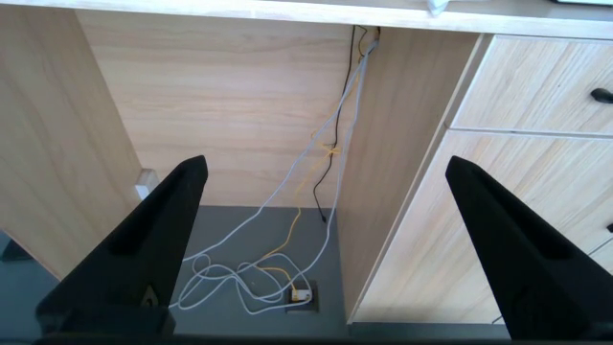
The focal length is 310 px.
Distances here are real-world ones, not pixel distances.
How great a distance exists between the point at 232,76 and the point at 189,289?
654 millimetres

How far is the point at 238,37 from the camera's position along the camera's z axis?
2.490 ft

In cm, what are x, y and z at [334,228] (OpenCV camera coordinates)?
(9.7, 16.4, 114.1)

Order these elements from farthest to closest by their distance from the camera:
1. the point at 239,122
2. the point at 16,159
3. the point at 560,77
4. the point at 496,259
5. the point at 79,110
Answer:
1. the point at 239,122
2. the point at 79,110
3. the point at 16,159
4. the point at 560,77
5. the point at 496,259

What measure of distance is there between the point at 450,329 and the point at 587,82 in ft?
2.452

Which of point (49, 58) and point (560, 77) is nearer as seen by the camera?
point (560, 77)

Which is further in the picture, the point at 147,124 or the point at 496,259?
the point at 147,124

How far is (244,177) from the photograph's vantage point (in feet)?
3.582

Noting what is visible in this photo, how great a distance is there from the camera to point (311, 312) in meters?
0.975

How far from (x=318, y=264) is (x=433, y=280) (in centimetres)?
44.0

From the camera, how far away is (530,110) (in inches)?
14.89

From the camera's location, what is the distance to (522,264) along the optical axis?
8.3cm

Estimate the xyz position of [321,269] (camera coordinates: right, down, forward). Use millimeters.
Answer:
(45, 285, 1052)

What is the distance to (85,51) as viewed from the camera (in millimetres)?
762

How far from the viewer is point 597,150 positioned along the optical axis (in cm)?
42.5

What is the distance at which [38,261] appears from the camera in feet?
2.229

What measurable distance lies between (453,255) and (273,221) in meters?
0.666

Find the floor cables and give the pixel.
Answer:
[248,278]
